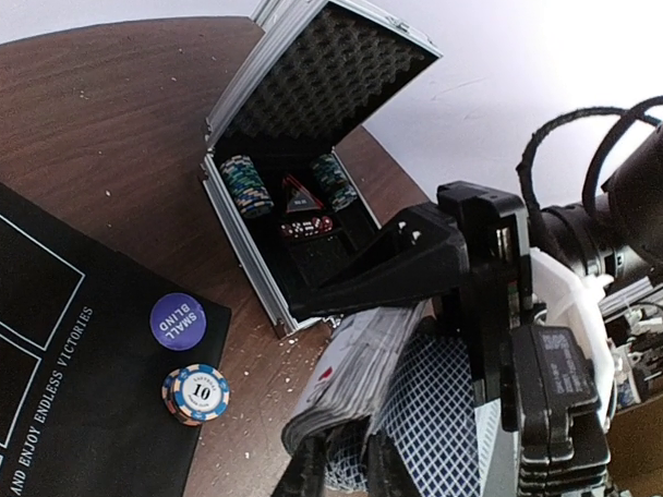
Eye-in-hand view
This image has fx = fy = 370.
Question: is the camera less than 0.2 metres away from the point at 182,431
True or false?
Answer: false

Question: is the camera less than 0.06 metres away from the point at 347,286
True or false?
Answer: false

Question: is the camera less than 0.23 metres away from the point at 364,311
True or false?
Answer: true

